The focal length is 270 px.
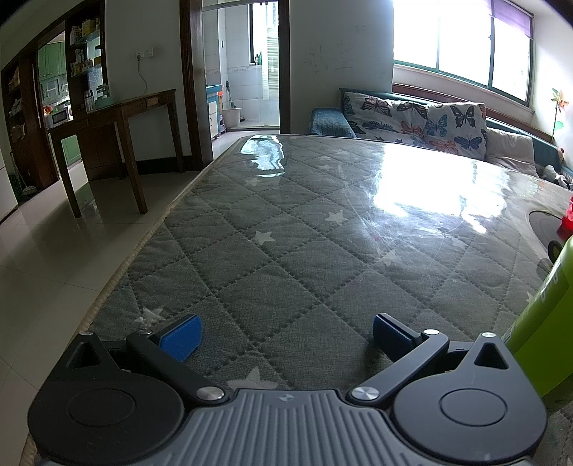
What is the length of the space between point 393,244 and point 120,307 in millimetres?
215

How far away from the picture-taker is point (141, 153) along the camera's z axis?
2000mm

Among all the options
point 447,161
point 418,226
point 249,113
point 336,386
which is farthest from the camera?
point 249,113

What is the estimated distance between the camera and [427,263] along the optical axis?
191mm

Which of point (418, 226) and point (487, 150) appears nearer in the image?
point (418, 226)

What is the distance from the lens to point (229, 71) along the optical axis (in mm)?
3291

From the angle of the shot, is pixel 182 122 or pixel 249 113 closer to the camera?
pixel 182 122

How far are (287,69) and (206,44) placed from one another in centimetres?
241.9

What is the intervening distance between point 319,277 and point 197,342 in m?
0.09

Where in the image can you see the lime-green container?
[541,323]

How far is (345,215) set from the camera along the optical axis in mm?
247

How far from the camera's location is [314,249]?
0.21 m

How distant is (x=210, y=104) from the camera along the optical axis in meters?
2.56

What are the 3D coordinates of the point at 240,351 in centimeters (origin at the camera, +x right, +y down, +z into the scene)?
(-2.6, 5.4, 13.6)

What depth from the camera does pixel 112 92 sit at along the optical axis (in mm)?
1625

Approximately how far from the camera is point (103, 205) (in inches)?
67.07

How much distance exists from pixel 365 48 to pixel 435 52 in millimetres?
1120

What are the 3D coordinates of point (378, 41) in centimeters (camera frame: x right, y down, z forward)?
(62.5, -146.2, 133.9)
